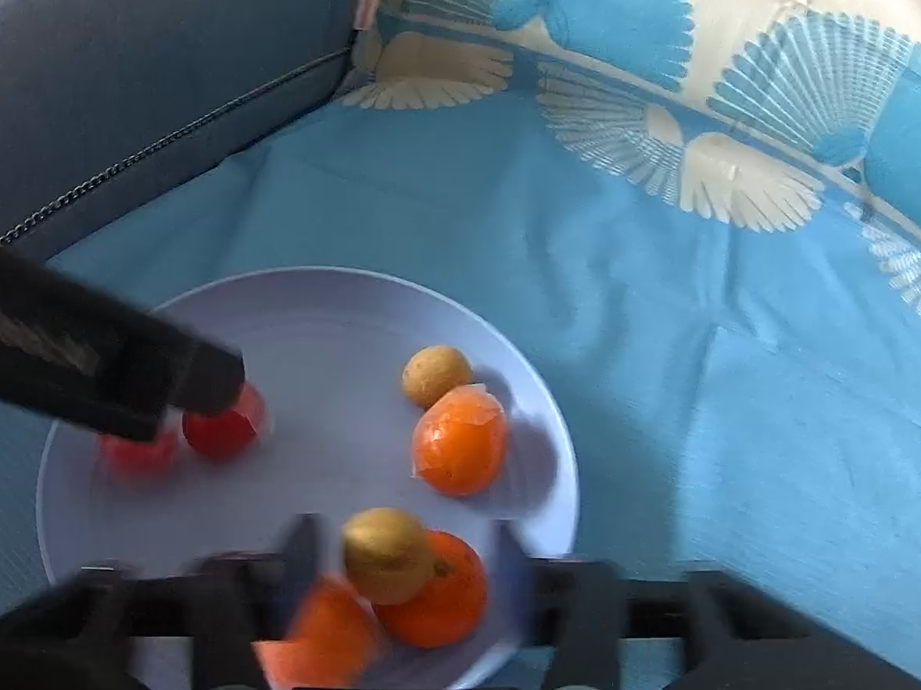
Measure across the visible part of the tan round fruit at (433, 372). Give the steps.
Physical span ≈ 2.8 cm
Edges: (403, 392), (463, 355)
Span in pixels = √((463 − 403)² + (392 − 355)²) = 70 px
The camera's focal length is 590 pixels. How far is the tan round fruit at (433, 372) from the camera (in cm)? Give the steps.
Distance = focal length × physical span ÷ span in pixels = 590 × 2.8 ÷ 70 = 23.6 cm
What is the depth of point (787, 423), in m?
0.254
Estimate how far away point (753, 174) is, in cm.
40.0
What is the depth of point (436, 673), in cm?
16.4
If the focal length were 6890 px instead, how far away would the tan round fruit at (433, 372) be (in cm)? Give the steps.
Distance = focal length × physical span ÷ span in pixels = 6890 × 2.8 ÷ 70 = 275.6 cm
